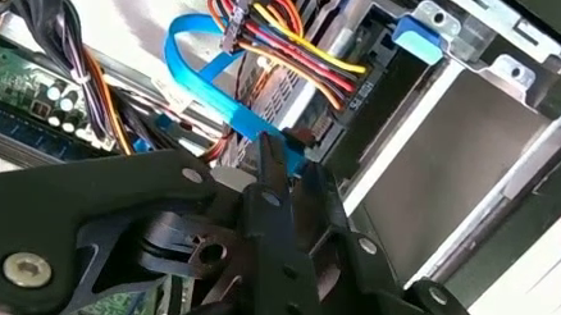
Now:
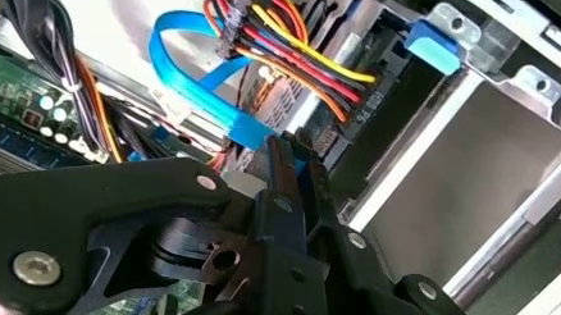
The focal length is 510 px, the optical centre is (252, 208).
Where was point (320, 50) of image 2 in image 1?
[315, 42]
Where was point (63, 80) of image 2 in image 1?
[72, 72]
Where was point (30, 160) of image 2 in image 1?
[39, 149]
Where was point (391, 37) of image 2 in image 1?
[380, 31]
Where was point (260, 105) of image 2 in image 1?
[259, 93]
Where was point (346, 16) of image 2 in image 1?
[338, 9]
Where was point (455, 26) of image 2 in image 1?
[437, 20]
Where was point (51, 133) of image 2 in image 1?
[59, 123]
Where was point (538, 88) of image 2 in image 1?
[513, 75]
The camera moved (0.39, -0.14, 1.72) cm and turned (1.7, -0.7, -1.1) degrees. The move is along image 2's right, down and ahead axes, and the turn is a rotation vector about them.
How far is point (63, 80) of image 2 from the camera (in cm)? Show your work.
Match in image 1: (72, 72)
Lens distortion: small
With the camera's turn undone = (72, 72) rotated by (-1.7, 0.7, 1.1) degrees = (83, 85)
Disparity in x = 83 - 63 = 20 px
Pixels from centre = 83 - 252 = -169 px
Depth = (focal length × move right - pixels from centre × move ahead) / disparity = (510 × 0.39 - (-169) × 1.72) / 20 = (198.9 - (-290.68)) / 20 = 489.58 / 20 = 24.5 cm
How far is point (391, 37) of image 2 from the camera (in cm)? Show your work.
Match in image 1: (380, 31)
Lens distortion: small
With the camera's turn undone = (380, 31) rotated by (-1.7, 0.7, 1.1) degrees = (389, 50)
Disparity in y = 50 - 37 = 13 px
Pixels from centre = 50 - 208 = -158 px
Depth = (focal length × move down - pixels from centre × move ahead) / disparity = (510 × (-0.14) - (-158) × 1.72) / 13 = (-71.4 - (-271.76)) / 13 = 200.36 / 13 = 15.4 cm
